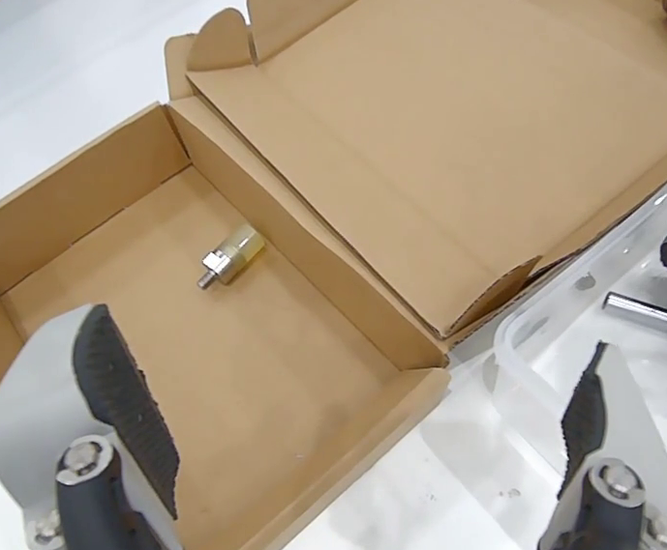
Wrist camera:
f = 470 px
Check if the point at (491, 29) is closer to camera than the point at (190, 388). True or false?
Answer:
False
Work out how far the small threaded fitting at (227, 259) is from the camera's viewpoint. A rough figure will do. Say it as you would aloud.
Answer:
Three hundred fifty-nine millimetres
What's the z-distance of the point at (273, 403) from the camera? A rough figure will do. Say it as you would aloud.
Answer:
Three hundred seventeen millimetres
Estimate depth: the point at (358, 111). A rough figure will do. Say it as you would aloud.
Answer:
Three hundred eighty-three millimetres
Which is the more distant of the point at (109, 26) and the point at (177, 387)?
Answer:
The point at (109, 26)
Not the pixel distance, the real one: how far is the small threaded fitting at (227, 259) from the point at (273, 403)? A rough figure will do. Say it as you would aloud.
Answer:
One hundred fifteen millimetres
